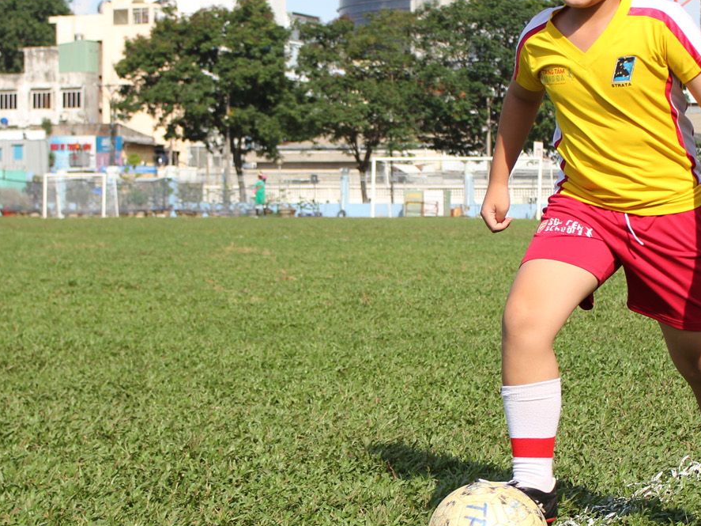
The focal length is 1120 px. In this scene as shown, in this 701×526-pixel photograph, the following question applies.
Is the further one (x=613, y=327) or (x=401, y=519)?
(x=613, y=327)

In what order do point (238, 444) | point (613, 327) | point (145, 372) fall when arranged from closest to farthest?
point (238, 444)
point (145, 372)
point (613, 327)

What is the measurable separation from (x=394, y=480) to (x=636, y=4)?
5.52ft

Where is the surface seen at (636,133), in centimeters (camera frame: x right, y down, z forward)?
(80, -36, 308)

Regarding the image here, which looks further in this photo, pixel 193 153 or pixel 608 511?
pixel 193 153

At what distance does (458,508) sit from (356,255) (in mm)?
12771

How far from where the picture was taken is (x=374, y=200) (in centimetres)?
4437

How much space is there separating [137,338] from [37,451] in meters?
3.07

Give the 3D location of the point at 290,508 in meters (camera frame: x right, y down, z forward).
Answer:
(-0.18, 0.74, 3.40)

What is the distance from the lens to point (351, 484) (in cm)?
364

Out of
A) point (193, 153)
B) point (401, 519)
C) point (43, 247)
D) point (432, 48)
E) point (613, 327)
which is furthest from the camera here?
point (193, 153)

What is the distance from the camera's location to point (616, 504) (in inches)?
133

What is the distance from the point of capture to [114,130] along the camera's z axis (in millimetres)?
67422

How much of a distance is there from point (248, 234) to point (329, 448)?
19.2 meters

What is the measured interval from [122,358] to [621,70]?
4.12m

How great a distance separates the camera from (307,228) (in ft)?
89.4

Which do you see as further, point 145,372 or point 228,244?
point 228,244

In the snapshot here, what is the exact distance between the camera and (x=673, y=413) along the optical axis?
4.72 metres

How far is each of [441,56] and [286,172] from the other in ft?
54.3

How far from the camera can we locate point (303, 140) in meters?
50.5

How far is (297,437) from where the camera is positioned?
437 centimetres

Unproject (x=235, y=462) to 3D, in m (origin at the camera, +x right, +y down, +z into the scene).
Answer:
(-0.40, 0.70, 3.97)

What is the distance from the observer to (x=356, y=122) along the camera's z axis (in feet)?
163
